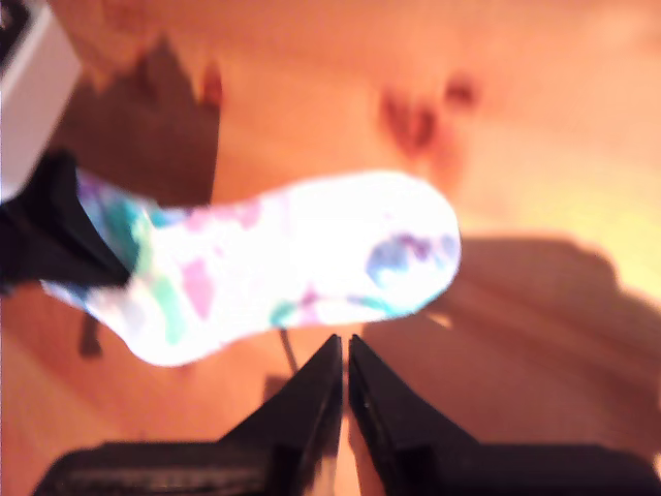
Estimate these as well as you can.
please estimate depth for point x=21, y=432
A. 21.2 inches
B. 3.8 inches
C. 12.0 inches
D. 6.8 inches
C
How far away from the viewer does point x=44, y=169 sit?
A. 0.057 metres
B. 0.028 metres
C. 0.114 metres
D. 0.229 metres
D
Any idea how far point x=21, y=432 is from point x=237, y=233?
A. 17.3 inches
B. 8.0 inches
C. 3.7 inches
B
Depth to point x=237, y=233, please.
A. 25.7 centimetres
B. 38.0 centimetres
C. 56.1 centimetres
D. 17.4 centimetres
A
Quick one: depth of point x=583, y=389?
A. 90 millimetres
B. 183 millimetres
B
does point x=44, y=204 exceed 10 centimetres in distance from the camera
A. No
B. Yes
B
